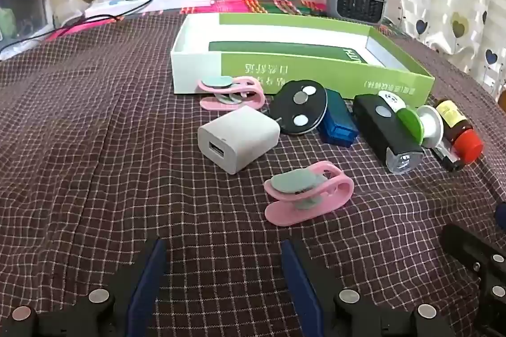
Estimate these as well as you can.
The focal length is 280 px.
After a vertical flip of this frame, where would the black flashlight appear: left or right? Right
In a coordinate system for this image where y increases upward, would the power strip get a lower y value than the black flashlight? No
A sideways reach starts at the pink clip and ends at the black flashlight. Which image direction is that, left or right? Right
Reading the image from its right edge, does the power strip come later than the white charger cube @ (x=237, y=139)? Yes
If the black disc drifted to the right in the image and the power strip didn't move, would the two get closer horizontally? No
